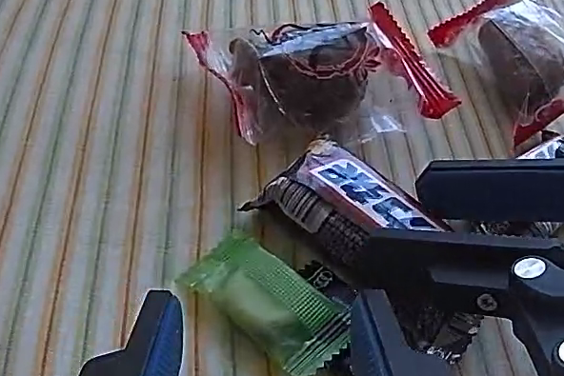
**Is less or more of the round brown sweet at column 524, row 58 found on the photo's right half than on its left half?**
More

**If you pull the round brown sweet at column 524, row 58 toward the centre of the photo, on which side of it are you, left or right?**
Left

**If the robot collected items in top-down order as shown in the photo, which of the green snack packet at column 302, row 329 or the round brown sweet at column 524, row 58 would be collected earlier?**
The round brown sweet

